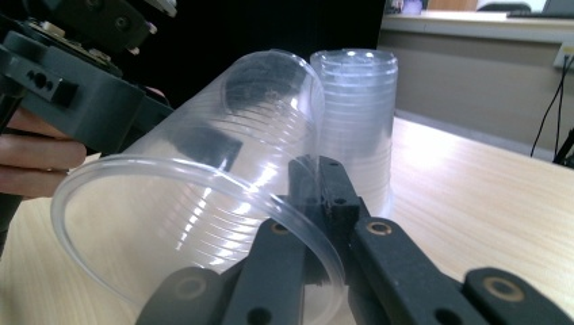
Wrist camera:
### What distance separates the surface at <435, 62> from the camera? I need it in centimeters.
about 151.6 centimeters

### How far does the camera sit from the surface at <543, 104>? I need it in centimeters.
about 121.1 centimeters

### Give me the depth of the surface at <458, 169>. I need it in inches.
about 15.8 inches

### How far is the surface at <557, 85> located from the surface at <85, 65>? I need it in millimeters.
about 1588 millimeters

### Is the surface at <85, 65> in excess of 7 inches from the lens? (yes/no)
no

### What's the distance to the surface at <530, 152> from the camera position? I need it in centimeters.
about 127.8 centimeters

